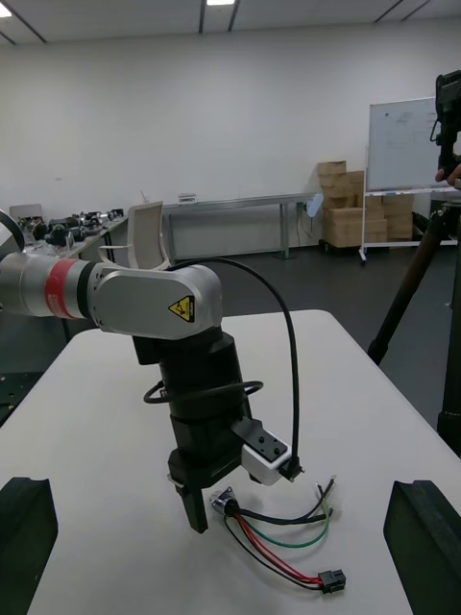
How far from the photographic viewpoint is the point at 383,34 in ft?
13.77

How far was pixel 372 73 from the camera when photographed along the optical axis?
431.4 centimetres

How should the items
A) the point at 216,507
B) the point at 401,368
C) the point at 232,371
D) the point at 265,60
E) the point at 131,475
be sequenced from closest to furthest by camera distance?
1. the point at 232,371
2. the point at 216,507
3. the point at 131,475
4. the point at 401,368
5. the point at 265,60

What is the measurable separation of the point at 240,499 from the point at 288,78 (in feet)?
15.86

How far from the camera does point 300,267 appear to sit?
441.8 cm

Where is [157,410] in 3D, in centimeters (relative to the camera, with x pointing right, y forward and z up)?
(-12.2, 68.3, -18.5)

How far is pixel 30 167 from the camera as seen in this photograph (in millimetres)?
4480

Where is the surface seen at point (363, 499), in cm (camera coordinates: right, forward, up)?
(17.1, 46.3, -23.6)

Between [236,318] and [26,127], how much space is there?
4547 millimetres

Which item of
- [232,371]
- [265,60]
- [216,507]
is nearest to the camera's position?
[232,371]

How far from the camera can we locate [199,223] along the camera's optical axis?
4.76 m

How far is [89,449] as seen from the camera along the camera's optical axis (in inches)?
23.38

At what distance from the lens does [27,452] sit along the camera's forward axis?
1.956 feet

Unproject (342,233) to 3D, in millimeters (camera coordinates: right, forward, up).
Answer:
(1397, 4496, 901)

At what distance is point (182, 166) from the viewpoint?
14.846 feet

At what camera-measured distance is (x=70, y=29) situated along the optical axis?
393.7 cm

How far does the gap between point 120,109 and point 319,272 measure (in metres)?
2.96

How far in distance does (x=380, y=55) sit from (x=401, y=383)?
402.2 centimetres

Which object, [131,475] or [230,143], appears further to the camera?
[230,143]

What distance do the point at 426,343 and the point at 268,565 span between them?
2.55 metres

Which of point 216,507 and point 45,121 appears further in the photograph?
point 45,121

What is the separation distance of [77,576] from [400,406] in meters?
0.53

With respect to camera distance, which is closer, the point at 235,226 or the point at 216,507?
the point at 216,507
